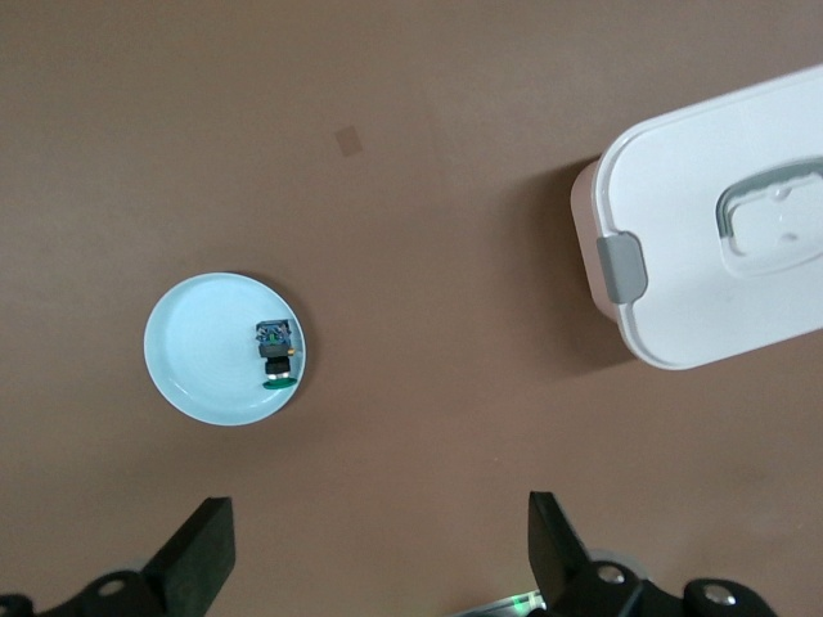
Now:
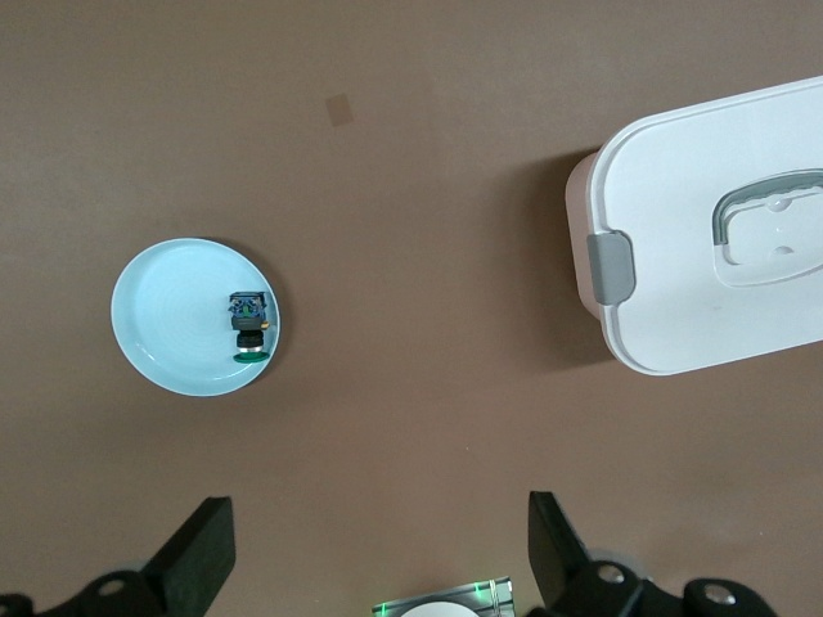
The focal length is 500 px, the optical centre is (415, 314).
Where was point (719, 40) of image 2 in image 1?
[704, 45]
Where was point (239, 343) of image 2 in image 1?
[268, 371]
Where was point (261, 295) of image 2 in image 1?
[286, 322]
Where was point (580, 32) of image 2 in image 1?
[571, 49]
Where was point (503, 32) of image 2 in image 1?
[498, 56]
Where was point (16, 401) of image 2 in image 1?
[57, 443]
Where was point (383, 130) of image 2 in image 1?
[392, 156]
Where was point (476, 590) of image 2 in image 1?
[515, 604]
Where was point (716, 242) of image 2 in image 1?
[722, 235]
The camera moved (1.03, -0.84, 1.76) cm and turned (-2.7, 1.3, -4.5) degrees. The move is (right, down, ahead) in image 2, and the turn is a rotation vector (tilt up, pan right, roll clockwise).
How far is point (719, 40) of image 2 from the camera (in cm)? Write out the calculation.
Same point in image 1: (704, 45)
Lens distortion: small
Without the rotation = (704, 45) rotated by (2.7, -1.3, 4.5) degrees = (718, 41)
Shift in x = 718 - 719 = -1 px, too small to triangulate
Depth ≈ 53.6 cm
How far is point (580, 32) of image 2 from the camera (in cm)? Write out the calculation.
Same point in image 1: (571, 49)
Lens distortion: small
Without the rotation = (571, 49) rotated by (2.7, -1.3, 4.5) degrees = (584, 33)
Shift in x = 584 - 580 = 4 px, too small to triangulate
Depth ≈ 52.5 cm
